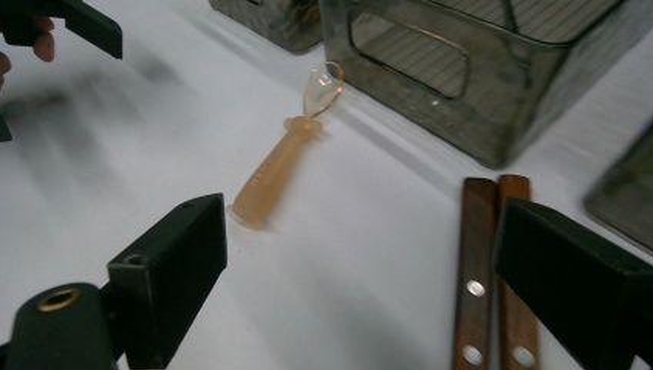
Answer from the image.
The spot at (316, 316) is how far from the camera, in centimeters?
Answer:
15.2 centimeters
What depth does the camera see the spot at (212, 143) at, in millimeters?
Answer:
228 millimeters
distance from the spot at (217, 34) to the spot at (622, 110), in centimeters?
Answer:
31.9 centimeters
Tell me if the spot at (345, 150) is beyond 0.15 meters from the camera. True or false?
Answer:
true
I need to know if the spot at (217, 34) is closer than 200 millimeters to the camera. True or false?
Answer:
false
